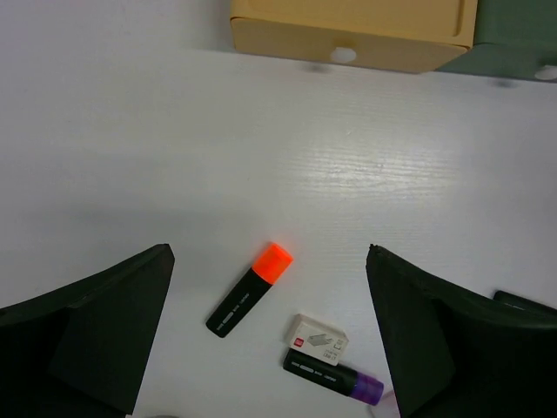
Estimate the real-world distance between the orange marker located at (250, 288) and the surface at (401, 360). Use inches. Roughly is fine. Just the number.
=> 9
How much distance separates the camera from the orange marker located at (250, 288)? Use inches. Roughly is fine. Just the number.
=> 13
distance camera the surface at (331, 390)
Use inches. Roughly is fine. Just the number.
=> 14
